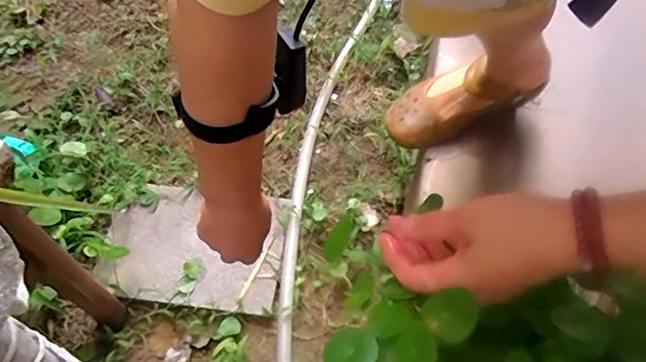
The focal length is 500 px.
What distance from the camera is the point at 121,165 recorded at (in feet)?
3.00

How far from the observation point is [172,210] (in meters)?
0.87

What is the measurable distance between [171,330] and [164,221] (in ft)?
0.60

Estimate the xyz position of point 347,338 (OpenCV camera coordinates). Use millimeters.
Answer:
(16, 105, 331)

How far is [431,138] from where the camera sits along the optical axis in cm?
72.7

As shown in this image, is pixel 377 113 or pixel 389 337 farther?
pixel 377 113

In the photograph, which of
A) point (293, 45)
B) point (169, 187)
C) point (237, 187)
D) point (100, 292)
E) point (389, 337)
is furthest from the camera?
point (169, 187)

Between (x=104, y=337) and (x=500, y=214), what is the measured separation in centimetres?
68.5

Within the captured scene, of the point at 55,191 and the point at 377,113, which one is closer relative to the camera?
the point at 55,191

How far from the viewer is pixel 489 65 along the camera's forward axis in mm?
667

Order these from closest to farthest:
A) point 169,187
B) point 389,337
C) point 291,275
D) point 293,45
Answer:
point 389,337
point 293,45
point 291,275
point 169,187

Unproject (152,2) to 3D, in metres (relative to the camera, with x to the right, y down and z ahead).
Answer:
(-0.380, -0.398, 1.108)

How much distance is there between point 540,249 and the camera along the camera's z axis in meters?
0.29

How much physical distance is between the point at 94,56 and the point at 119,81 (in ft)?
0.30

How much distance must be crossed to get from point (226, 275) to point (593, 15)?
0.63 m

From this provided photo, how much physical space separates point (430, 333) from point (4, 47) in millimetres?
1106

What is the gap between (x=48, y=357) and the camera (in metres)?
0.39

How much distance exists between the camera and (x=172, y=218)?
2.818 ft

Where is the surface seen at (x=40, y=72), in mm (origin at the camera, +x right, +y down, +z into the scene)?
(-580, -224, 1021)

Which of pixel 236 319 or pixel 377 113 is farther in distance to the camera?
pixel 377 113

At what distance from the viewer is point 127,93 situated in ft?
3.30

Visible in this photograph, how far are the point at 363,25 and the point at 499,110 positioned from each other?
1.356ft

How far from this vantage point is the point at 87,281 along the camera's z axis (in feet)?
2.30
